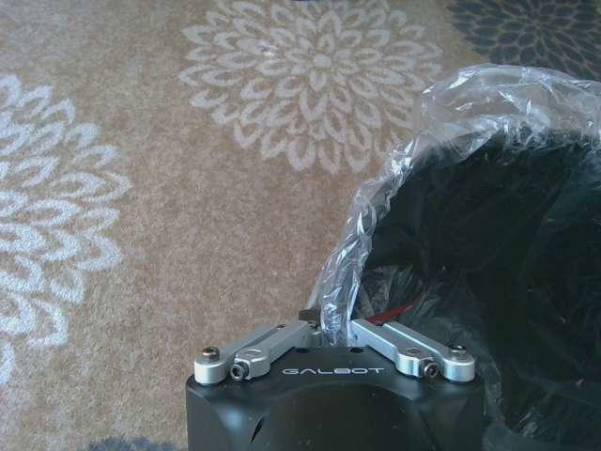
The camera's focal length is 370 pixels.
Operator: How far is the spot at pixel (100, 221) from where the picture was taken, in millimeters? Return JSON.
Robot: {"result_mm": 450}
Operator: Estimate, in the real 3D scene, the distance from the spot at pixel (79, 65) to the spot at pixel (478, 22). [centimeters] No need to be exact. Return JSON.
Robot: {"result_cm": 71}
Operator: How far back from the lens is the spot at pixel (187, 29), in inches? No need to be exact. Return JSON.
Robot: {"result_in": 24}
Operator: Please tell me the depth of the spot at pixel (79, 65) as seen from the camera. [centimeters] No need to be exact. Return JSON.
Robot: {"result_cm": 54}
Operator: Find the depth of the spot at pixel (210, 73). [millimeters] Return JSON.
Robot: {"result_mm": 570}
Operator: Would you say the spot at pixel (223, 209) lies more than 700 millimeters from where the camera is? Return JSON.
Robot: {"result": false}
